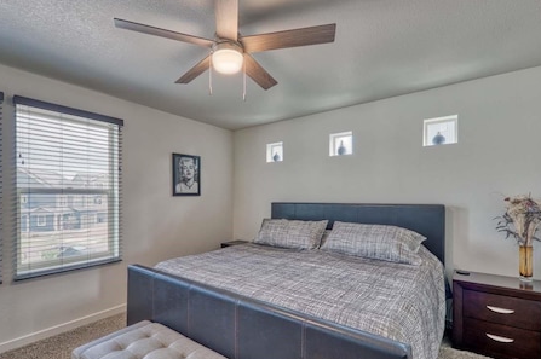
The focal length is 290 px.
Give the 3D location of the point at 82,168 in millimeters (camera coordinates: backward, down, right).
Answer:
(-2859, -108, -1944)

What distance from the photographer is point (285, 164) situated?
13.8 feet

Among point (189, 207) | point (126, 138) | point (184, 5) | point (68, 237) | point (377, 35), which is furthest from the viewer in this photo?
point (189, 207)

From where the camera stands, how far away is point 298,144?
4111 mm

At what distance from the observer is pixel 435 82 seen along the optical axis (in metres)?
3.08

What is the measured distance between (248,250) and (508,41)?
274cm

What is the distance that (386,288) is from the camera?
1.91m

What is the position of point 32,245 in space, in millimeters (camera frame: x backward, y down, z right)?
(-2435, 607, -2179)

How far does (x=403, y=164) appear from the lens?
336 cm

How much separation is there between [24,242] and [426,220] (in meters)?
3.82

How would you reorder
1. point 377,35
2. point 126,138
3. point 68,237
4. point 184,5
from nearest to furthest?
point 184,5
point 377,35
point 68,237
point 126,138

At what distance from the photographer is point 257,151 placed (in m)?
4.52

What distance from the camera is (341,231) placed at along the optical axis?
10.2 feet

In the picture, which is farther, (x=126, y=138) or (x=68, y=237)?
(x=126, y=138)

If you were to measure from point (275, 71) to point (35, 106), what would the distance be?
7.12ft

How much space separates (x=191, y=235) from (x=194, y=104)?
178 cm

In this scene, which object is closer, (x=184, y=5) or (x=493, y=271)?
(x=184, y=5)

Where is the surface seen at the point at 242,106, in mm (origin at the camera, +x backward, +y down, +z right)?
(-3588, -863, -362)

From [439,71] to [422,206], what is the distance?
1.27 m

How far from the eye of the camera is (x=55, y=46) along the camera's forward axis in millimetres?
2096

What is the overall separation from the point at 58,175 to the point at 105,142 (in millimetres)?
615

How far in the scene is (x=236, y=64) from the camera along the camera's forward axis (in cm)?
179

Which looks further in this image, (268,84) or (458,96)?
(458,96)
